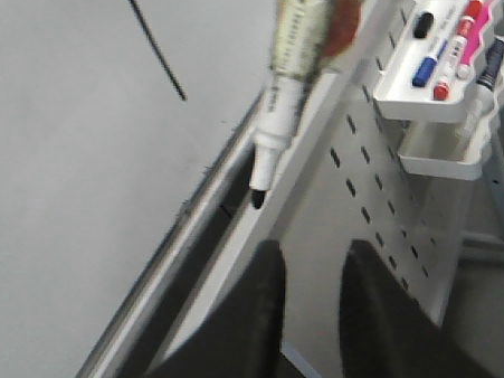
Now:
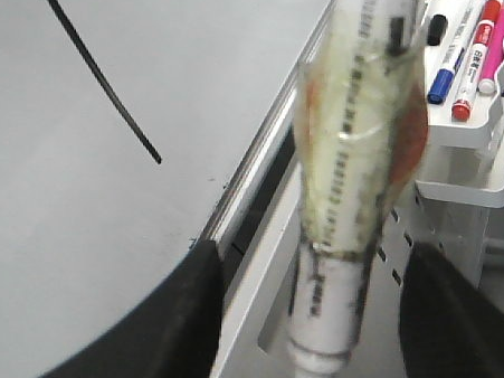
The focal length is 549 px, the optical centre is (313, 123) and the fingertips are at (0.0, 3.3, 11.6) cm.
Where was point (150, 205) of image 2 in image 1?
[176, 133]
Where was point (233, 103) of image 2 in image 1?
[242, 62]
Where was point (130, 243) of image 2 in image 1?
[159, 160]
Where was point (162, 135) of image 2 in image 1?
[188, 80]
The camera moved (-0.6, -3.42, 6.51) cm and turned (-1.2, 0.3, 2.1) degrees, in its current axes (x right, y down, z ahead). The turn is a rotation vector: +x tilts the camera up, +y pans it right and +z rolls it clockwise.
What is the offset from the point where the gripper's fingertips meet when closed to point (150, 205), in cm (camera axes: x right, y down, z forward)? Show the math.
In image 1: (176, 133)
Lens distortion: small
Without the rotation = (176, 133) rotated by (1.2, -0.3, -2.1) degrees = (173, 127)
Disparity in y = 127 - 205 = -78 px
Pixels from centre = 127 - 123 = 4 px
Depth = (focal length * move down - pixels from centre * move ahead) / disparity = (549 * (-3.42) - 4 * 6.51) / (-78) = (-1877.58 - 26.04) / (-78) = -1903.62 / (-78) = 24.4 cm
Right of the camera = (x - centre x) * depth / focal length = (150 - 313) * 24.4 / 549 = -7.2 cm
Down from the camera = (y - centre y) * depth / focal length = (205 - 123) * 24.4 / 549 = 3.6 cm
From the fingertips = (right, down, depth) - fingertips = (-7.2, 3.6, 24.4) - (0.0, 3.3, 11.6) = (-7.2, 0.3, 12.8) cm
Between the fingers? no
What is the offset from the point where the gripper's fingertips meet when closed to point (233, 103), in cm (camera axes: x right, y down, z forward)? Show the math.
In image 1: (242, 62)
Lens distortion: small
Without the rotation = (242, 62) rotated by (1.2, -0.3, -2.1) degrees = (236, 53)
Disparity in y = 53 - 103 = -50 px
Pixels from centre = 53 - 123 = -70 px
Depth = (focal length * move down - pixels from centre * move ahead) / disparity = (549 * (-3.42) - (-70) * 6.51) / (-50) = (-1877.58 - (-455.7)) / (-50) = -1421.88 / (-50) = 28.4 cm
Right of the camera = (x - centre x) * depth / focal length = (233 - 313) * 28.4 / 549 = -4.1 cm
Down from the camera = (y - centre y) * depth / focal length = (103 - 123) * 28.4 / 549 = -1.0 cm
From the fingertips = (right, down, depth) - fingertips = (-4.1, -1.0, 28.4) - (0.0, 3.3, 11.6) = (-4.1, -4.3, 16.8) cm
Between the fingers? no
